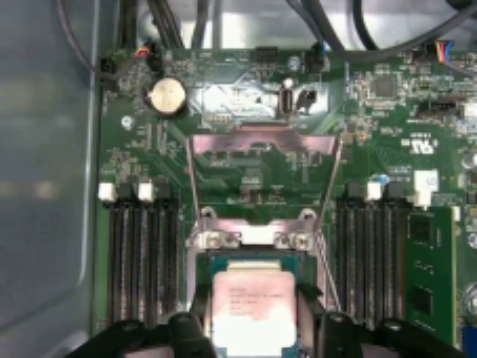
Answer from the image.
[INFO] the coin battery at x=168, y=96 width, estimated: 22 millimetres
